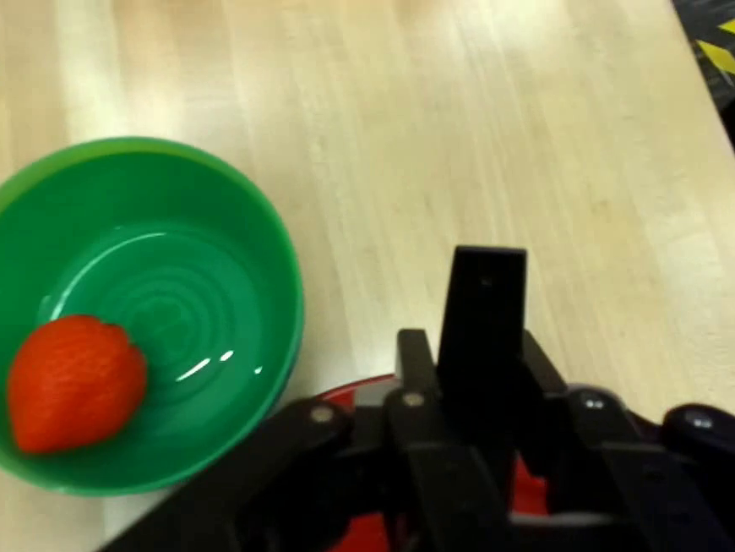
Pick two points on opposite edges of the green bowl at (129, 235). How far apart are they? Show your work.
Real size ≈ 12.4 cm
Opposite edges: (94, 141), (138, 491)
Apparent size = √((138 - 94)² + (491 - 141)²) = 353 px
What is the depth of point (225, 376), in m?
0.239
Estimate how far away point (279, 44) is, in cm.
29.5
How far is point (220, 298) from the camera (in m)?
0.249
